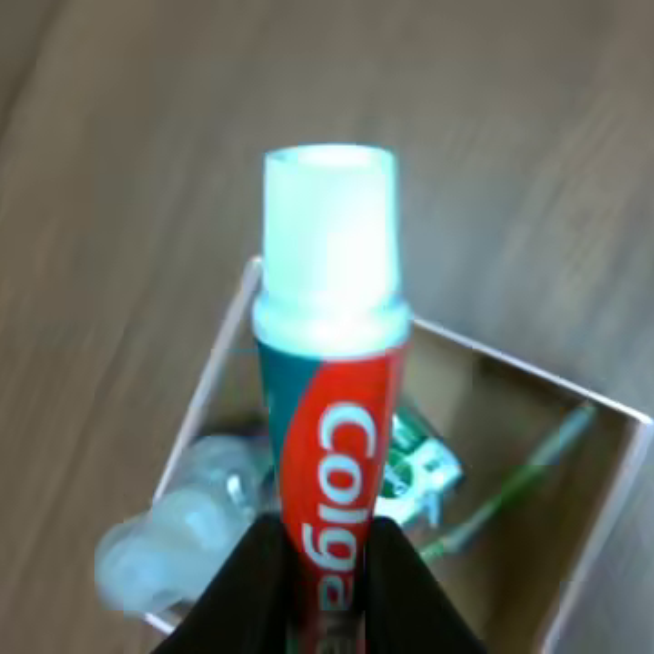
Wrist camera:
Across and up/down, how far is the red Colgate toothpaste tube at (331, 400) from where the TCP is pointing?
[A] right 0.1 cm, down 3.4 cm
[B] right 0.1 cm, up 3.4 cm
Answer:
[B]
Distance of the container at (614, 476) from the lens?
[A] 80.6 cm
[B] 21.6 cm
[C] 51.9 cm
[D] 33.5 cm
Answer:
[D]
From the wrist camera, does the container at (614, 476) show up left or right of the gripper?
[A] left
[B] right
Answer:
[B]
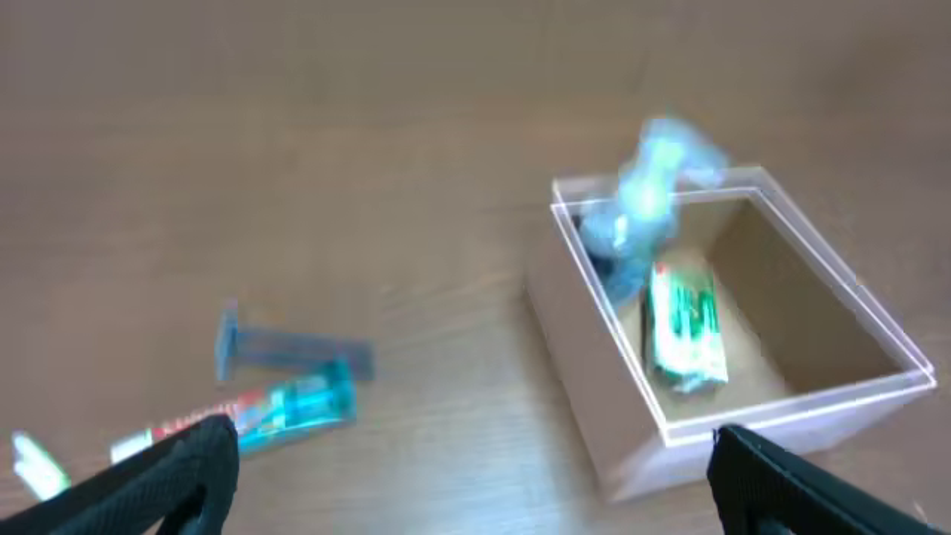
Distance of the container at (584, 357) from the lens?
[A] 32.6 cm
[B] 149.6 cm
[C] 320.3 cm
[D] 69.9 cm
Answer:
[A]
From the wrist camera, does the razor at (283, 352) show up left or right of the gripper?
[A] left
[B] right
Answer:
[A]
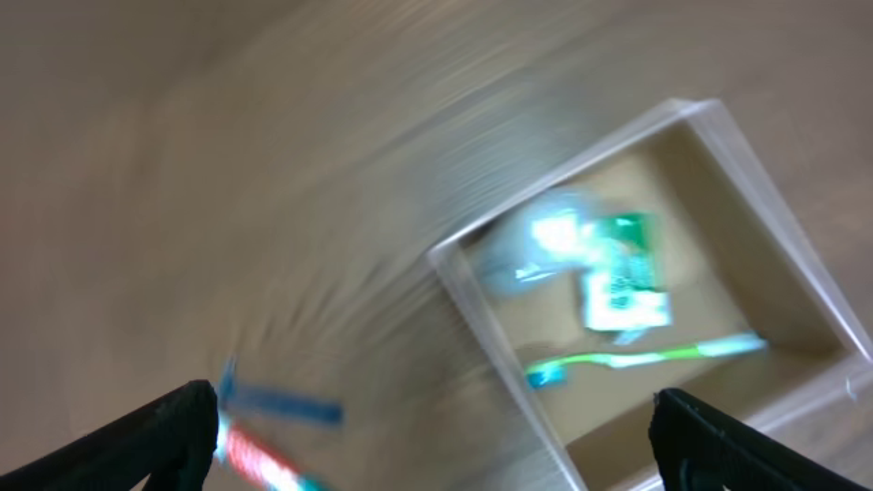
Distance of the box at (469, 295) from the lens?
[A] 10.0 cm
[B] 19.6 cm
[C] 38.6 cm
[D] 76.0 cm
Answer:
[C]
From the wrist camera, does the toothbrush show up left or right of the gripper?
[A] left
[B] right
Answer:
[B]
